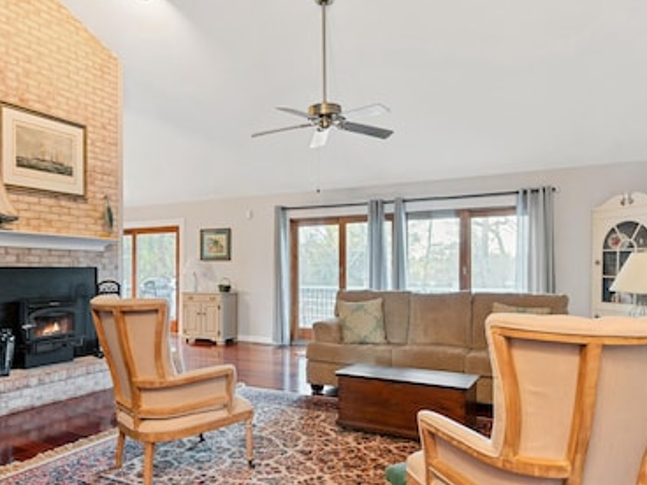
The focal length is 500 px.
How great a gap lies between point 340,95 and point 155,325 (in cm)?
369

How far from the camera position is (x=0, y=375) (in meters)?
4.02

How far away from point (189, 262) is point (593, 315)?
6.03 metres

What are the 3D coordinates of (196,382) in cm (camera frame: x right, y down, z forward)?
(-72, 79, 274)

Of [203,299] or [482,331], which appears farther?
[203,299]

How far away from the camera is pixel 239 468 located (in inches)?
112

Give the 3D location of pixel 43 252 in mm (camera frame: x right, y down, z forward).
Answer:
(-2744, 102, 4767)

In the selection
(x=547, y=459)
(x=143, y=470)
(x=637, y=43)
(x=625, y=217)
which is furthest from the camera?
(x=625, y=217)

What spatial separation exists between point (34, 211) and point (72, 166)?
66cm

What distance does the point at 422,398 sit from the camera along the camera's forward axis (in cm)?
337

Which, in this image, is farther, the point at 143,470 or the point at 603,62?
the point at 603,62

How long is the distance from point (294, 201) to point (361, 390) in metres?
4.63

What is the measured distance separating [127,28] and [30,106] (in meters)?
1.27

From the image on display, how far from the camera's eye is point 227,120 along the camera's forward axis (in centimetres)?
636

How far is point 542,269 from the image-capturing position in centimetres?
620

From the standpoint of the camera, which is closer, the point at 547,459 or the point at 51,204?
the point at 547,459

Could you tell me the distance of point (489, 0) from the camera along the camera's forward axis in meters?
4.23

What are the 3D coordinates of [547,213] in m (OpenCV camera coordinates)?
(2.66, -0.32, 6.26)

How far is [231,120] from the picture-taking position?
6.35 meters

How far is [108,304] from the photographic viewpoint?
2574 millimetres

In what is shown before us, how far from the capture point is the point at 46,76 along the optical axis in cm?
490

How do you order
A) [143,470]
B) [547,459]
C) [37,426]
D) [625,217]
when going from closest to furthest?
1. [547,459]
2. [143,470]
3. [37,426]
4. [625,217]

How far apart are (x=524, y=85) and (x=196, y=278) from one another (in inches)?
225
